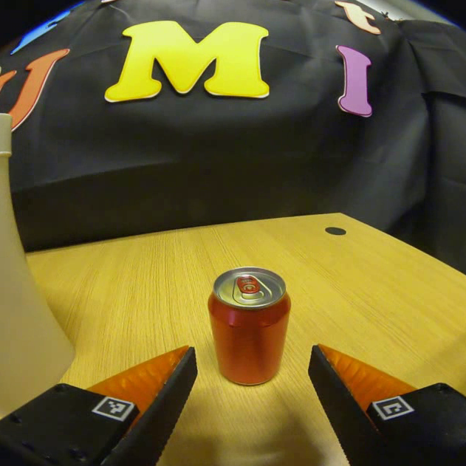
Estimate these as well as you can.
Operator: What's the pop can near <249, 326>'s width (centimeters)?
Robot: About 5.5 centimeters across.
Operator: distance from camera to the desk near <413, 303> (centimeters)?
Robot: Somewhere near 29.6 centimeters.
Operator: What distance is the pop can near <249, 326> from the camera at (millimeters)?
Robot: It's roughly 151 millimeters from the lens.
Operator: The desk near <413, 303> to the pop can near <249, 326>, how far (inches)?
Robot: Around 11.3 inches.
